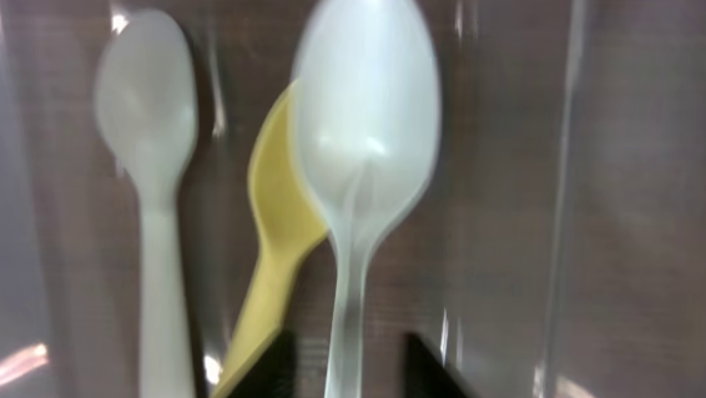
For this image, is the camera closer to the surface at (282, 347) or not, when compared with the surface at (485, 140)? Yep.
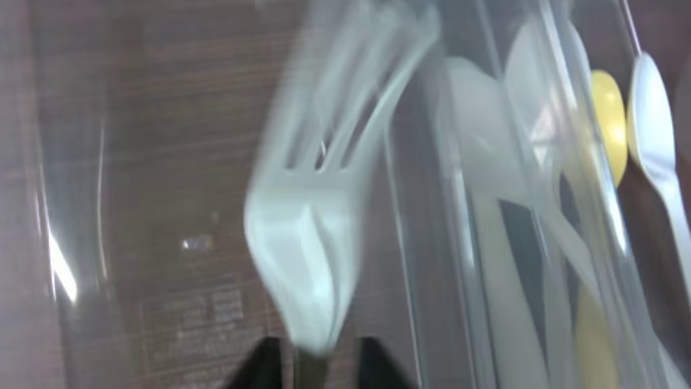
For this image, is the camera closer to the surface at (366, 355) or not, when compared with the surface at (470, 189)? Yep.
